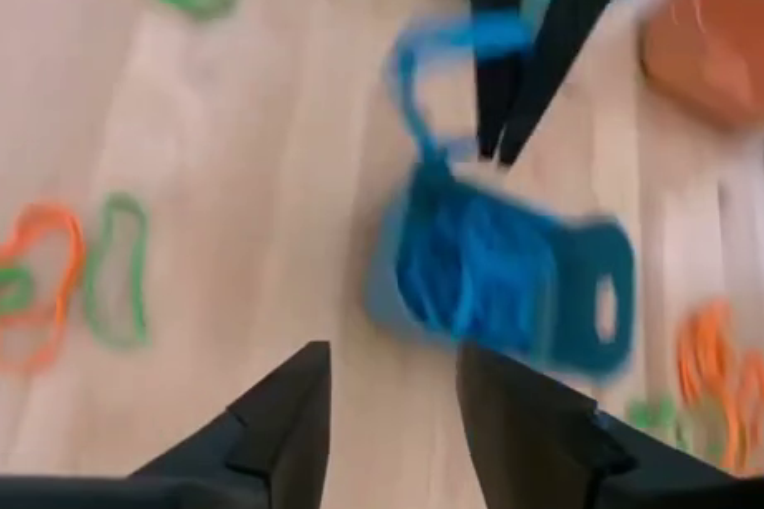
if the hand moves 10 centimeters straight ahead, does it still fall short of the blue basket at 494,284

yes

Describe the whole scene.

A blue container filled with blue bands or strips sits near the middle of a light wood-grain surface, with a blue band extending up from it to a pair of black tips at the top. Orange and green loops lie to the left and right, and part of an orange-brown object shows in the top right corner. Two dark gripper jaws reach in from the bottom, and the image is blurry.

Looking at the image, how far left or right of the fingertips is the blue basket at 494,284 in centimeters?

right by 7 centimeters

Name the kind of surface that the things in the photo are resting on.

A light wood-grain surface

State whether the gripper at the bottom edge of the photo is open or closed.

The gripper is open, with a wide gap between its two black jaws.

